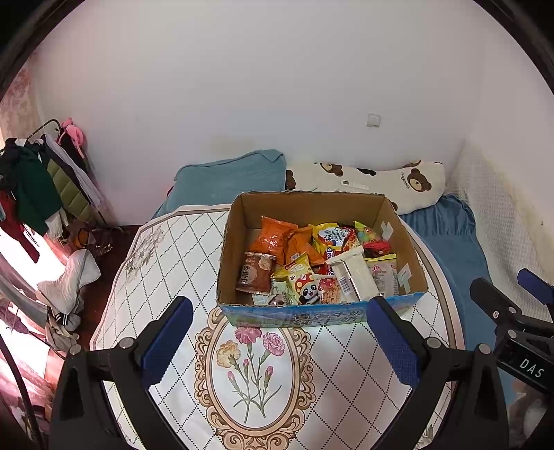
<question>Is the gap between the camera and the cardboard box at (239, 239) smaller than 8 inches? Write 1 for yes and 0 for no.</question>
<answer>0</answer>
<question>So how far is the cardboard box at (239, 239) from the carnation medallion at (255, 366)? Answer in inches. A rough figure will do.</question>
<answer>Around 10 inches, point to point.</answer>
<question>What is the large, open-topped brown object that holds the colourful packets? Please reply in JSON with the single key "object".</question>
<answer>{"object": "cardboard box"}</answer>
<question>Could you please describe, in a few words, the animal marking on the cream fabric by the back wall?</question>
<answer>Brown cartoon bear faces</answer>
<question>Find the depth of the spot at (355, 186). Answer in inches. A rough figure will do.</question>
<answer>Roughly 45 inches from the viewpoint.</answer>
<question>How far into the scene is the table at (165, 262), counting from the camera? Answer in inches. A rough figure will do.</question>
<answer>Approximately 18 inches.</answer>
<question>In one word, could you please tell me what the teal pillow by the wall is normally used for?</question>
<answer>Sleeping</answer>
